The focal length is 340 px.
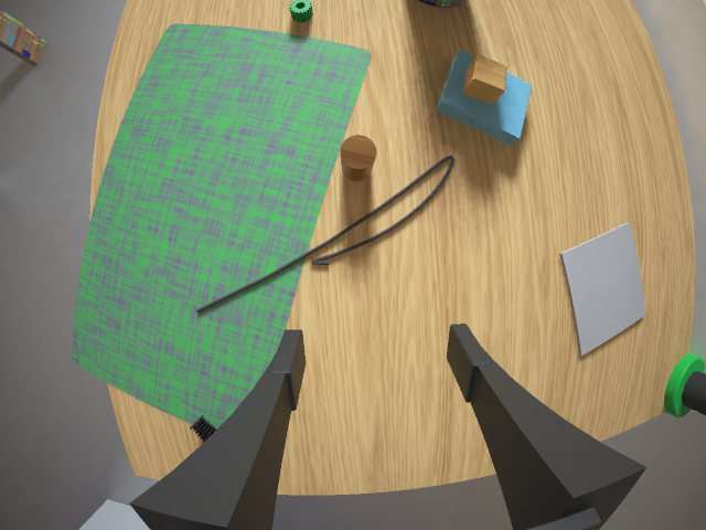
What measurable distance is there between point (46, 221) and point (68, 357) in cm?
62.9

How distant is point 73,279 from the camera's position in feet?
3.570

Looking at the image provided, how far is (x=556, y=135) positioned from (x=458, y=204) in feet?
0.452

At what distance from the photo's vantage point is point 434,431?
11.10 inches

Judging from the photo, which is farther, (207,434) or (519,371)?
(519,371)

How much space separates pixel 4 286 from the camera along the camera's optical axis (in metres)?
1.078

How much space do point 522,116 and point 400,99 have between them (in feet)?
0.367

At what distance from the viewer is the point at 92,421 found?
1105 millimetres

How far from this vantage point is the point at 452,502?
1141 mm

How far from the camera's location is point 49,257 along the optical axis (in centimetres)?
108.2

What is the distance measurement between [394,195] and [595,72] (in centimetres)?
30.2

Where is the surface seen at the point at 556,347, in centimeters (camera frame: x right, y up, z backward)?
(20.1, -8.1, -28.2)

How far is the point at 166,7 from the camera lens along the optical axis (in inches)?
10.42

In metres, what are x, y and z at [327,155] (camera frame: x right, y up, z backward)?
(-0.022, 0.093, -0.273)

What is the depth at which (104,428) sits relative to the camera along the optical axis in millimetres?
1107
